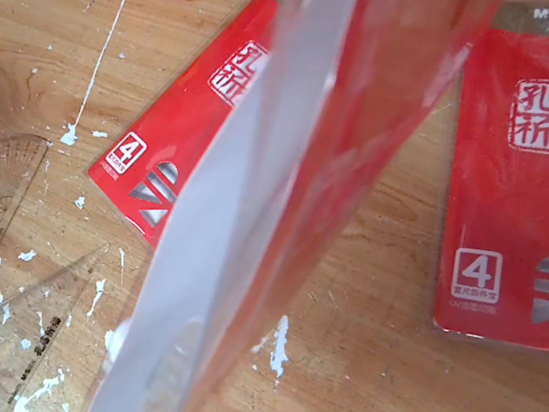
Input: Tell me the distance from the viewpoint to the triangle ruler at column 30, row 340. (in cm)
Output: Close to 25.3 cm.
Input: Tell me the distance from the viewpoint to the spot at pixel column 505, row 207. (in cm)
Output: Close to 27.0 cm.
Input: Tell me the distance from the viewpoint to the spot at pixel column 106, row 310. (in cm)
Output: Close to 25.8 cm.
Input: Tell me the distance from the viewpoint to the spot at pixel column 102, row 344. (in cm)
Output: Close to 25.2 cm.
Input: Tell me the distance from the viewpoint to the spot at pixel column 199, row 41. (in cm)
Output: Close to 31.2 cm.
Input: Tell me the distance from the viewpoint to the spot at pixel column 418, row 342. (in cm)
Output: Close to 25.6 cm.
